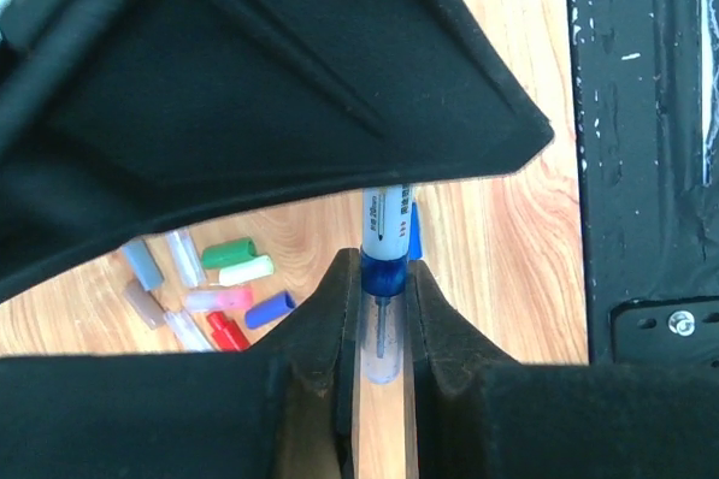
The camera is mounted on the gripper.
If the hand keeps moving straight where it points, how far until the fingertips are level with the blue cap at pixel (261, 312)? (in m) Just the number. Answer: 0.068
Could you work out how far sideways the hand has to go to line up with the blue cap at pixel (261, 312)? (in m) Just the number. Positive means right. Answer: -0.075
